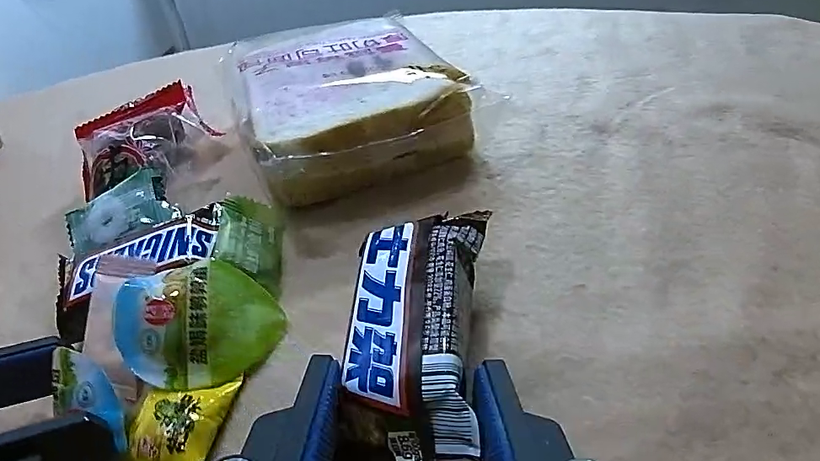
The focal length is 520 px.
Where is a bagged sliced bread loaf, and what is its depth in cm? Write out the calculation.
Location: (348, 106)
Edge pixels: (246, 132), (465, 73)
Apparent size = √((465 - 246)² + (132 - 73)²) = 227 px
Actual size ≈ 8.6 cm
Distance = focal length · actual size / apparent size = 520 · 8.6 / 227 = 19.7 cm
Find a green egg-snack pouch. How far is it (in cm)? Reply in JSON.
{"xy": [189, 327], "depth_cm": 13.9}
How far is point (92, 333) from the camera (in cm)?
13.9
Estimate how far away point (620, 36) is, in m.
0.26
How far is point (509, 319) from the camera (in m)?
0.14
